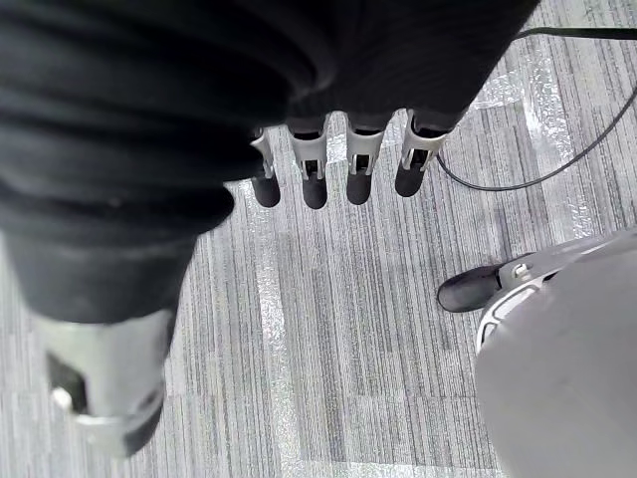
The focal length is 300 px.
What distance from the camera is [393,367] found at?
22.97 inches

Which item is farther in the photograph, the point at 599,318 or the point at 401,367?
the point at 401,367

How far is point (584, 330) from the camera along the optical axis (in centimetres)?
13.4

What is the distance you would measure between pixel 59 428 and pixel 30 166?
118.3 cm

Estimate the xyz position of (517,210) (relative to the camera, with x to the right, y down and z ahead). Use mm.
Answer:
(366, -71, 533)

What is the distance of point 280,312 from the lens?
0.656 m

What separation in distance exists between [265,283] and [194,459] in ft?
1.517

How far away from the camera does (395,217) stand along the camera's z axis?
589mm

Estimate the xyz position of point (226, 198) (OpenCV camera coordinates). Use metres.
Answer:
(-0.018, -0.011, 0.065)

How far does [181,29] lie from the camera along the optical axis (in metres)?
0.043

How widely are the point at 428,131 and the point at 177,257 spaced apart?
103mm

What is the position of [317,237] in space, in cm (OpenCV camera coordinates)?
(1.4, -2.8, 63.3)

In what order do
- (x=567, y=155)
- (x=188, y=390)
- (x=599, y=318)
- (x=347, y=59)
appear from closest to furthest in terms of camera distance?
(x=347, y=59)
(x=599, y=318)
(x=567, y=155)
(x=188, y=390)

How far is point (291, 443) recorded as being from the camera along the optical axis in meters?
0.640

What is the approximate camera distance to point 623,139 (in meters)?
0.495

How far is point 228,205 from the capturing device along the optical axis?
6.7 centimetres

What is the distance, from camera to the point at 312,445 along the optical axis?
24.63 inches

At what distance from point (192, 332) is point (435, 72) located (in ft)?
2.521

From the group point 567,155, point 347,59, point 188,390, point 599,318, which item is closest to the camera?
point 347,59

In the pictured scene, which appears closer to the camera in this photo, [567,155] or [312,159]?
[312,159]

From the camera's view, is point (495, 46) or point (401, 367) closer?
point (495, 46)

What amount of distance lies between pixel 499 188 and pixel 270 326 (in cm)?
52.5

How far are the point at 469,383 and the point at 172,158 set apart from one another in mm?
634
